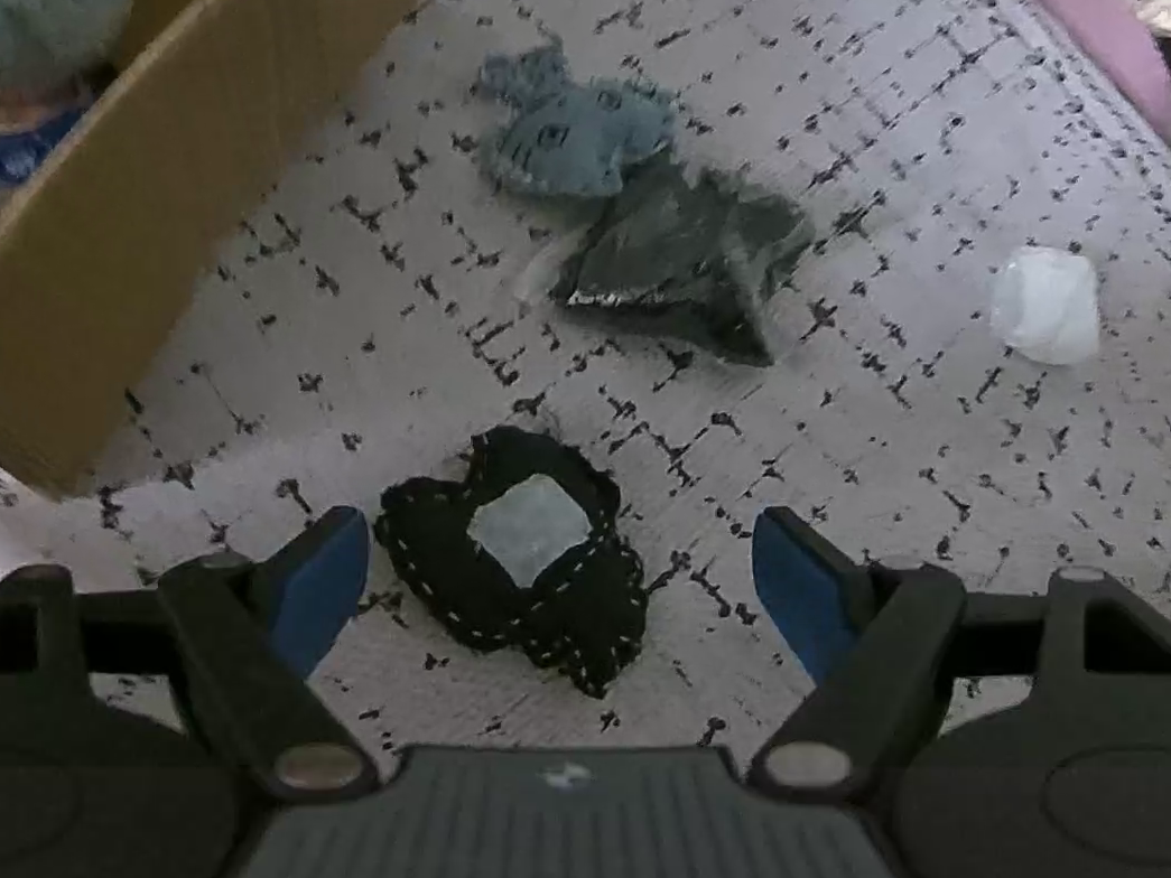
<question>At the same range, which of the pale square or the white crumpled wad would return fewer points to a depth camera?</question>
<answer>the pale square</answer>
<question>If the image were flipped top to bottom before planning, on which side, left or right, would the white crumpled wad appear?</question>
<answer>right</answer>
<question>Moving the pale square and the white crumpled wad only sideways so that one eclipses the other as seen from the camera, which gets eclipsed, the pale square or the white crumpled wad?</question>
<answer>the white crumpled wad</answer>
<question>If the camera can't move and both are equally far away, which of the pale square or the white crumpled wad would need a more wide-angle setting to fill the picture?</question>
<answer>the white crumpled wad</answer>
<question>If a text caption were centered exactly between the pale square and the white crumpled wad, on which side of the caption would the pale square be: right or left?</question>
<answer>left</answer>
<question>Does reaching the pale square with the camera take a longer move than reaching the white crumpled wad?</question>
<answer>no</answer>
